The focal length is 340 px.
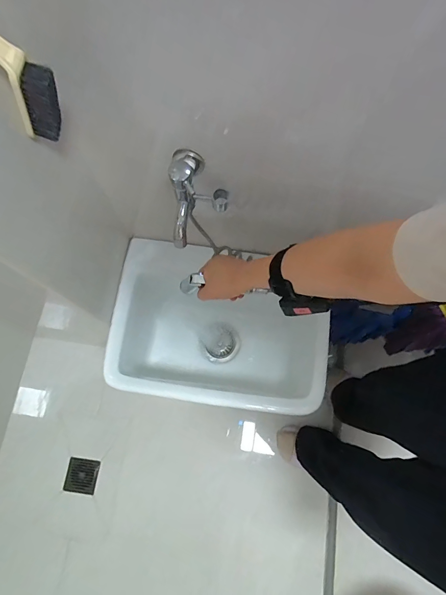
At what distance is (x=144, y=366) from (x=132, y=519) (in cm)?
68.7

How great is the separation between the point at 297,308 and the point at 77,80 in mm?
411

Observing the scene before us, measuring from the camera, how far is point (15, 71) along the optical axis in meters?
0.314

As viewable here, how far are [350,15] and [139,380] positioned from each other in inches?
25.98

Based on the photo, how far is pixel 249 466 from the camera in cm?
125.5

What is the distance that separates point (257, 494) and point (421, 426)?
853 mm

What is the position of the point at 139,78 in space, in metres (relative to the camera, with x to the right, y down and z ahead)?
(-0.103, -0.269, 0.424)

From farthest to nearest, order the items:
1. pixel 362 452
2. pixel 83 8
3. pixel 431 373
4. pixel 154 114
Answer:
pixel 362 452 > pixel 431 373 > pixel 154 114 > pixel 83 8

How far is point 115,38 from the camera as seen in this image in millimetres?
375

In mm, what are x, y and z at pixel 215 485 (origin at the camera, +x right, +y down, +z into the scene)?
(-29, 688, 1265)

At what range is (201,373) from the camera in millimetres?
962

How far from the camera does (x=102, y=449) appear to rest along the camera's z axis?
1.196 m

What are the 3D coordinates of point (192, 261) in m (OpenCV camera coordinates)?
(-0.083, -0.100, 0.941)

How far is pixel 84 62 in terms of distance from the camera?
1.342 feet

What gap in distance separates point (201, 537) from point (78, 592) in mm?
460

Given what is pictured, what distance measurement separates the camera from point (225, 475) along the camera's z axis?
125.7cm

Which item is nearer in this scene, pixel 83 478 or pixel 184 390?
pixel 184 390

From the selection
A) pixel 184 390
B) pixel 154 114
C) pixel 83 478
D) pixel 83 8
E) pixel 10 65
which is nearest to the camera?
pixel 10 65

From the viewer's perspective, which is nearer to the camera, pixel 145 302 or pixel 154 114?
pixel 154 114

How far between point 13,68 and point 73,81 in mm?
135

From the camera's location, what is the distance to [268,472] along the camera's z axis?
1254 mm

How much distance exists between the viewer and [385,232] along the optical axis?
12.49 inches

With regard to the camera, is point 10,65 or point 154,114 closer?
point 10,65
